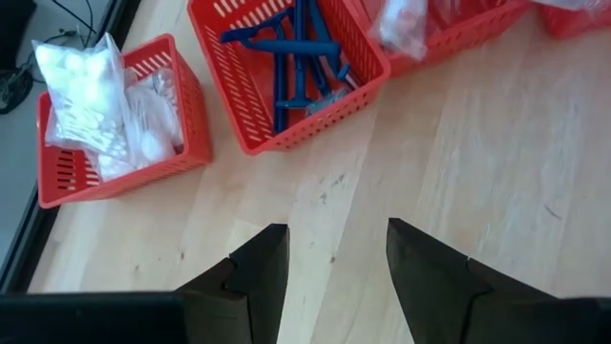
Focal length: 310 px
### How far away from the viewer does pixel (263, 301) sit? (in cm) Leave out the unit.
7.1

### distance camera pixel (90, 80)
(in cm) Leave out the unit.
23.4

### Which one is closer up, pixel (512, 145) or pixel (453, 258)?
pixel (453, 258)

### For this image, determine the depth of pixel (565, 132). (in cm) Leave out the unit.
21.5

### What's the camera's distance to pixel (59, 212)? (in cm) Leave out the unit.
33.2

